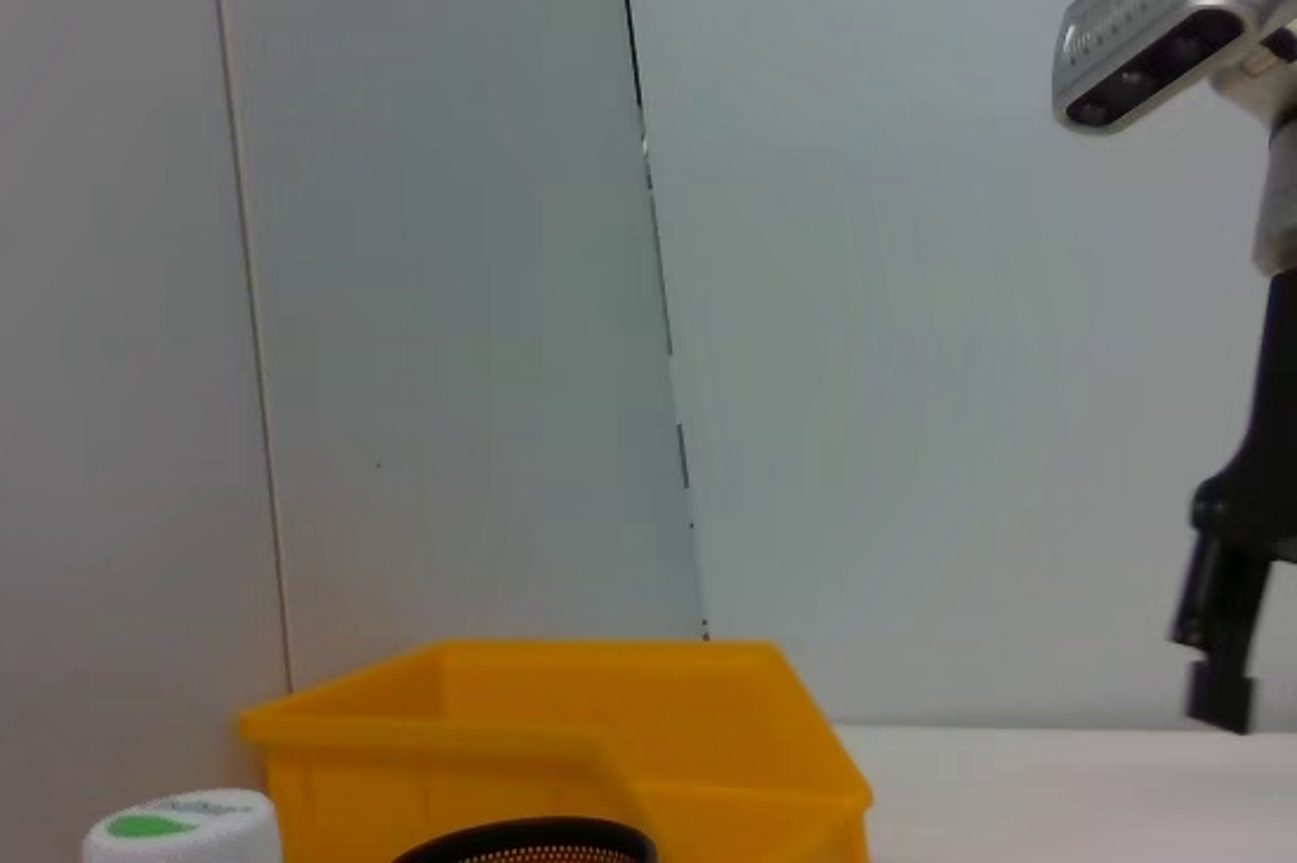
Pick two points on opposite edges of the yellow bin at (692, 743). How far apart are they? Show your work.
True size: about 24.2 cm
Edge pixels: (262, 752), (843, 752)
Size in pixels = 843 - 262 = 581 px
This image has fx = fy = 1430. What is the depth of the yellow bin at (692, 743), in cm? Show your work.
Depth = focal length * true size / size in pixels = 1430 * 24.2 / 581 = 59.6 cm
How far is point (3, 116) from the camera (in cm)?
55.6
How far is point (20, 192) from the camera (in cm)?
55.8
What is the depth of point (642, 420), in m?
0.974
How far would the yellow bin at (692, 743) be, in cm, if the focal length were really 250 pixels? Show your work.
Depth = focal length * true size / size in pixels = 250 * 24.2 / 581 = 10.4 cm
